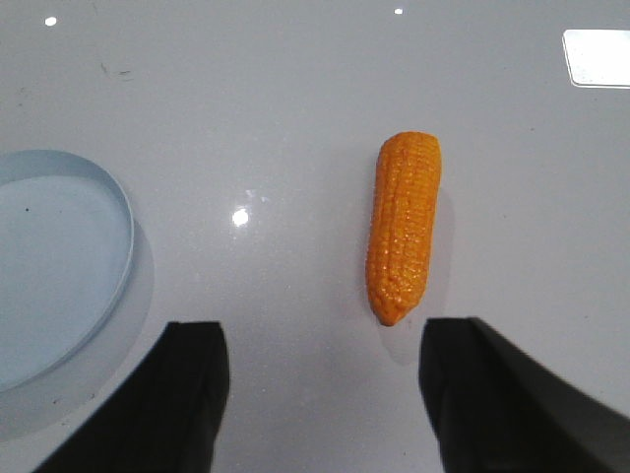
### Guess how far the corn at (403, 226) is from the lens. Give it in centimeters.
29.9 cm

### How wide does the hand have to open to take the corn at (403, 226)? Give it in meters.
0.039 m

